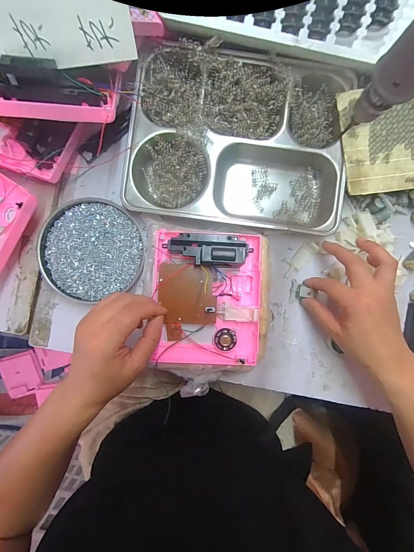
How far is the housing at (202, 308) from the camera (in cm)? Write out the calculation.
Endpoints: (206, 233), (206, 369)
Actual size ≈ 16.6 cm
Size in the image = 369 − 233 = 136 px
Focal length ≈ 260 px
Distance = focal length × actual size ÷ size in the image = 260 × 16.6 ÷ 136 = 31.7 cm
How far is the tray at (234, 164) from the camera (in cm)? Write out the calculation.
Endpoints: (128, 136), (344, 164)
Actual size ≈ 28.6 cm
Size in the image = √((344 − 128)² + (164 − 136)²) = 218 px
Distance = focal length × actual size ÷ size in the image = 260 × 28.6 ÷ 218 = 34.1 cm
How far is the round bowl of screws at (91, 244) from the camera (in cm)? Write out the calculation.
Endpoints: (37, 250), (145, 250)
Actual size ≈ 14.5 cm
Size in the image = 145 − 37 = 108 px
Distance = focal length × actual size ÷ size in the image = 260 × 14.5 ÷ 108 = 34.9 cm
